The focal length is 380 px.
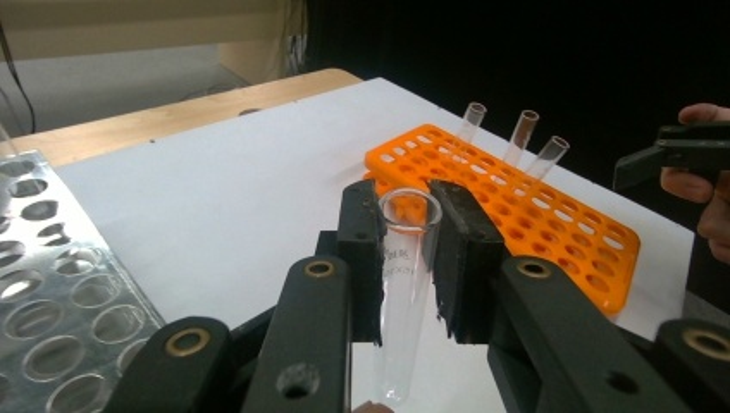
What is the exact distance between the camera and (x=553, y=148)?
0.303 meters

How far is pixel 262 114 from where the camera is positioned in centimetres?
47.9

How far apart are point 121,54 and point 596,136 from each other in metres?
2.374

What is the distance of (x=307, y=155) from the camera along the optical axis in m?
0.426

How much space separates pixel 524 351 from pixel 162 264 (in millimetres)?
274

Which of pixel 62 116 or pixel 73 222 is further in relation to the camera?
pixel 62 116

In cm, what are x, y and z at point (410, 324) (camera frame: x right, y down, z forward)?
(1.3, 3.3, 10.6)

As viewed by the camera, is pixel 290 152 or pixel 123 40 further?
pixel 123 40

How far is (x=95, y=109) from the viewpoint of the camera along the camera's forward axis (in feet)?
5.339

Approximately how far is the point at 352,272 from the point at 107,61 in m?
2.498

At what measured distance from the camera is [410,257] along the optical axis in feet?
0.303

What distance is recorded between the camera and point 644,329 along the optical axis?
31.6 centimetres

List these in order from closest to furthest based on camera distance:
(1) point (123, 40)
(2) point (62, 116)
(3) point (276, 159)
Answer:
1. (3) point (276, 159)
2. (1) point (123, 40)
3. (2) point (62, 116)

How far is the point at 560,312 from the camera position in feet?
0.203

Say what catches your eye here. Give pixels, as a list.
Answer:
- glass tube [402,284]

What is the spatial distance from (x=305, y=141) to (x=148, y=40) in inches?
53.50

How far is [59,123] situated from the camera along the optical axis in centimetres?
150.2

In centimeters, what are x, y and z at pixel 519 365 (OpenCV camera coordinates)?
(3.0, 3.1, 7.3)
